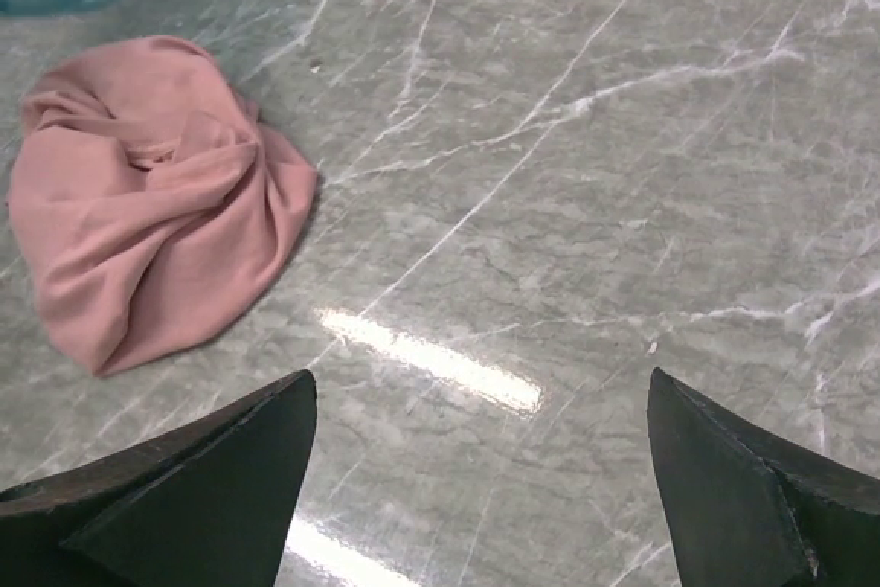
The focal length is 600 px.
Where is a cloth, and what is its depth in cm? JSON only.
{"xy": [160, 205], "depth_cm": 40.2}
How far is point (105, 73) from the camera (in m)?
0.455
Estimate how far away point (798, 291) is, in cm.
34.6
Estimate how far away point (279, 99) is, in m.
0.498
